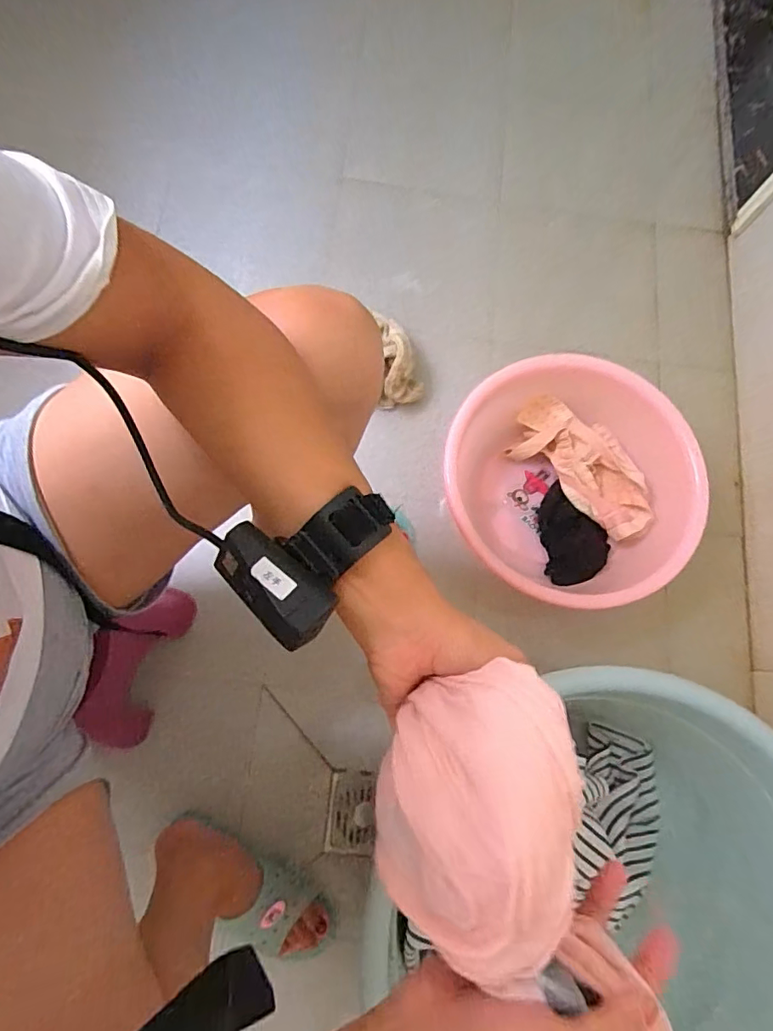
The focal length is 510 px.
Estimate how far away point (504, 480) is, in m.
0.70
